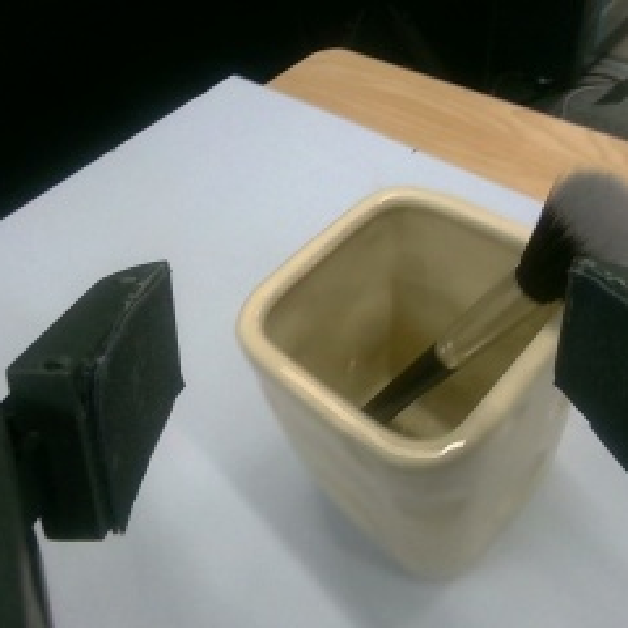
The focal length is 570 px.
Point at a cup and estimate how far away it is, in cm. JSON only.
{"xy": [391, 443], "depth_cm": 13.3}
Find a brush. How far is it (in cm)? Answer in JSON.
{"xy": [595, 221], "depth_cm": 12.7}
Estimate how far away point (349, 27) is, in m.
1.314
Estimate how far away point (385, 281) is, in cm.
21.2
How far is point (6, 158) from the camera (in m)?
0.537
